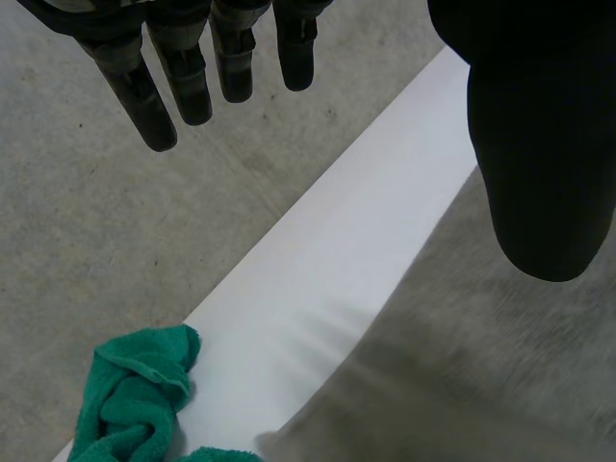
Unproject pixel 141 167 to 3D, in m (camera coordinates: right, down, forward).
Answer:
(-0.261, -0.104, 0.587)

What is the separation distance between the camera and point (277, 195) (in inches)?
27.33

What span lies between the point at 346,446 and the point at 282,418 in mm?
72

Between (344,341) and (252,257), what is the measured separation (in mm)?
349

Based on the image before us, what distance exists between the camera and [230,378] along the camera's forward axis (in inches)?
15.12

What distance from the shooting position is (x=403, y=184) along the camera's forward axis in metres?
0.462

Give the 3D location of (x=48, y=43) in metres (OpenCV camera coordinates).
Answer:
(-0.363, -0.266, 0.522)

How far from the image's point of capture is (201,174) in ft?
2.066

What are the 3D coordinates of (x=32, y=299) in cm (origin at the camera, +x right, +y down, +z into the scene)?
(-39.3, 9.3, 53.1)

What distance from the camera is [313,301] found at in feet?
1.299

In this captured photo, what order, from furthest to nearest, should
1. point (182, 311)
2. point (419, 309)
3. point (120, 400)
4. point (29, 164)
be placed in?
1. point (182, 311)
2. point (29, 164)
3. point (120, 400)
4. point (419, 309)

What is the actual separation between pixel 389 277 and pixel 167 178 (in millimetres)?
419

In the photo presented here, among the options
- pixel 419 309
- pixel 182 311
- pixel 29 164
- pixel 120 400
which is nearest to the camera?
pixel 419 309

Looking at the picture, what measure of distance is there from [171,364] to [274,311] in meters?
0.124

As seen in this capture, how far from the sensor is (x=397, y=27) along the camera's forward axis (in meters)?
0.794

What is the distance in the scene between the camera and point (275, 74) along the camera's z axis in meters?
0.676

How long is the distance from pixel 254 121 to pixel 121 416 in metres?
0.490

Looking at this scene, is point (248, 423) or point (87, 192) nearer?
point (248, 423)

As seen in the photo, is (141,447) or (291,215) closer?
(141,447)

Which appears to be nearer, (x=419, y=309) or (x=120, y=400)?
(x=419, y=309)

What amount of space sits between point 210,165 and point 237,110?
0.352 feet

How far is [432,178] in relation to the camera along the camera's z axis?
1.400 feet

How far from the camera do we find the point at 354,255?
0.412 metres
